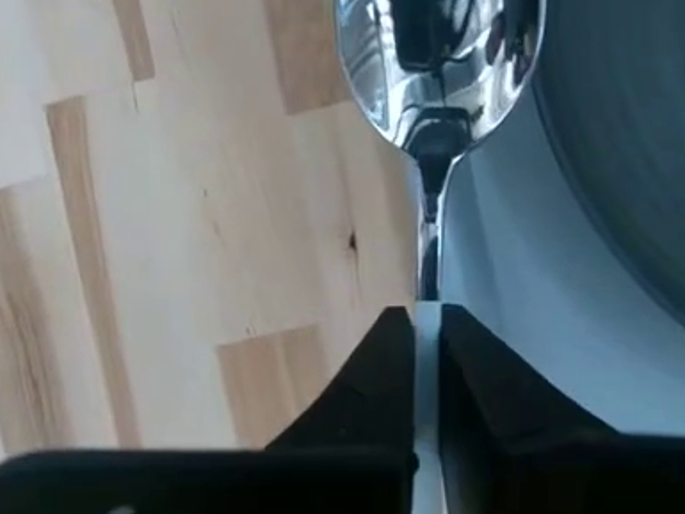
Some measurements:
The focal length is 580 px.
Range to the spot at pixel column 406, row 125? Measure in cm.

10.0 cm

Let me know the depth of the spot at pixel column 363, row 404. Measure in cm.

6.9 cm

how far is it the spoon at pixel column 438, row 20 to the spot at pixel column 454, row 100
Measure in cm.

1.3 cm

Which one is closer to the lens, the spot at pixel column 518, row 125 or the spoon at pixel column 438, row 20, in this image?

the spoon at pixel column 438, row 20

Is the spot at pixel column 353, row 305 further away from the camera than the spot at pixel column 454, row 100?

yes

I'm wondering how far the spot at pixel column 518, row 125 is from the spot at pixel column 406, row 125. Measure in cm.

11.2 cm

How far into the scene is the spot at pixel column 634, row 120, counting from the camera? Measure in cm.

18.4 cm

